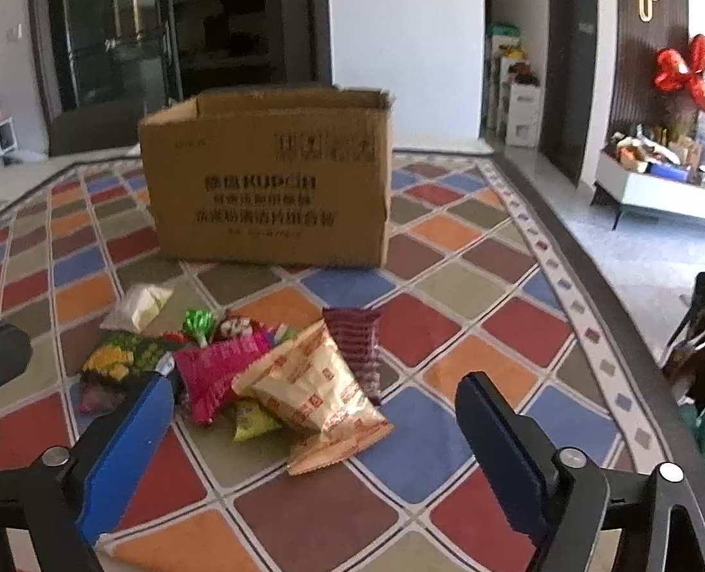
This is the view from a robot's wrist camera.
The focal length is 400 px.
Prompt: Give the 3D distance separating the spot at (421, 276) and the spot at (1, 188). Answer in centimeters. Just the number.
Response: 100.1

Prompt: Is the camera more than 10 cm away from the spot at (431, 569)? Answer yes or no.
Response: Yes

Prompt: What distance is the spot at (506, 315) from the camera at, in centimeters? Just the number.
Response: 32.5

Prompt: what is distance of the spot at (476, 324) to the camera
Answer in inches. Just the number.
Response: 12.5

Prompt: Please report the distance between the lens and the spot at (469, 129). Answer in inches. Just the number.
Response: 58.5

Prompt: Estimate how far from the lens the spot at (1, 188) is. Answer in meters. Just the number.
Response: 0.671

